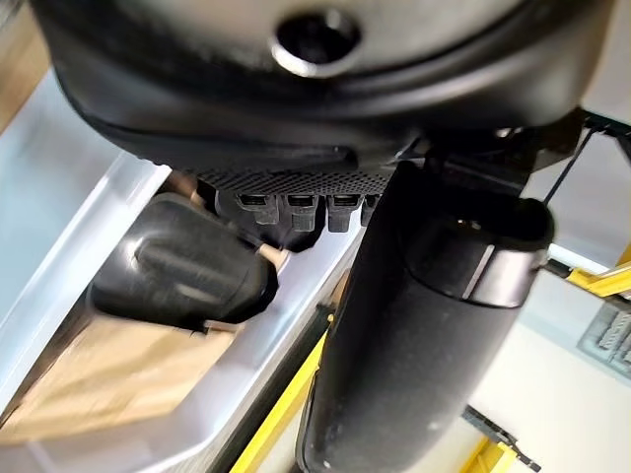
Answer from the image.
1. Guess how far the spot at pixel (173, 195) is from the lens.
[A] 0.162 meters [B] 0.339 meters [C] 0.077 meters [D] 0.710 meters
[B]
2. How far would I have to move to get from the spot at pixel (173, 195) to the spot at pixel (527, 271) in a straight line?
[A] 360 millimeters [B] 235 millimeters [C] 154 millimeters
[A]
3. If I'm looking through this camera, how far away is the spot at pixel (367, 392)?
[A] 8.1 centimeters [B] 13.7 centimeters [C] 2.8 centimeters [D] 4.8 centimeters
[A]
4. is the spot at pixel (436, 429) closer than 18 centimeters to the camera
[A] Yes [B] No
[A]
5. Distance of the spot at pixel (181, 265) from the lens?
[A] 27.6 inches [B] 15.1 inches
[B]
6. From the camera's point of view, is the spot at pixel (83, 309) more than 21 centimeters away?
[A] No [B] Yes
[B]
